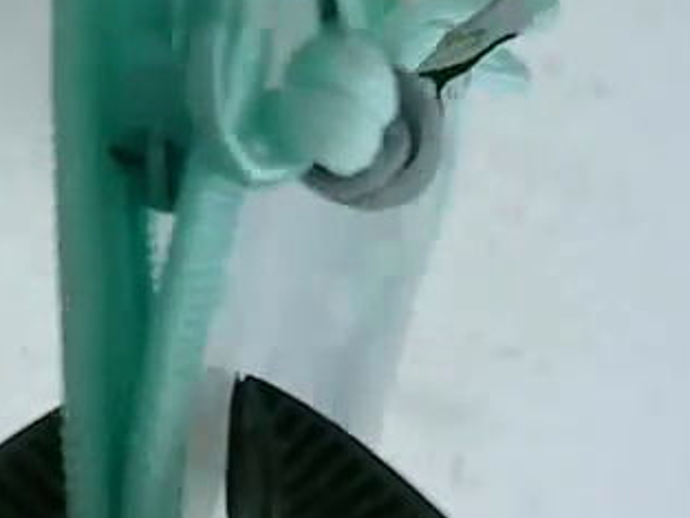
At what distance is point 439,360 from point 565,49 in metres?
0.09

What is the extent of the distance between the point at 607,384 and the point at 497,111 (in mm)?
101

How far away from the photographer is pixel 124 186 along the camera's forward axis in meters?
0.11

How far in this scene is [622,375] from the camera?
12.32 inches

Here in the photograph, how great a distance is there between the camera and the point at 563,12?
9.97 inches

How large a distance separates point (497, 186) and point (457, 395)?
0.211 ft

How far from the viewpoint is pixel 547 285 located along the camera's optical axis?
288 mm

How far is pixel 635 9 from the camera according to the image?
0.856 feet

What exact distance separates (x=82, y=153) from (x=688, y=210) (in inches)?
8.90

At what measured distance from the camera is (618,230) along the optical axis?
289 millimetres

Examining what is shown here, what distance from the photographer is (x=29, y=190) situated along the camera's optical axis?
22.0cm

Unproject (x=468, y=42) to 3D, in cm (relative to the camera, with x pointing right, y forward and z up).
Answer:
(2.8, 23.1, 4.9)

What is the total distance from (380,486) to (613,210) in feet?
0.64

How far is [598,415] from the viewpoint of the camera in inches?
12.46

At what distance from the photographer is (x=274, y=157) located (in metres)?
0.11

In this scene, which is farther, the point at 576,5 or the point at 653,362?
the point at 653,362

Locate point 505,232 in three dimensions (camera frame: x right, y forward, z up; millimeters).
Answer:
(43, 274, 7)

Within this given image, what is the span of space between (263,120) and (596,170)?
18.2 centimetres

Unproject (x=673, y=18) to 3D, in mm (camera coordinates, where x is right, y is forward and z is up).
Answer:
(84, 266, 62)
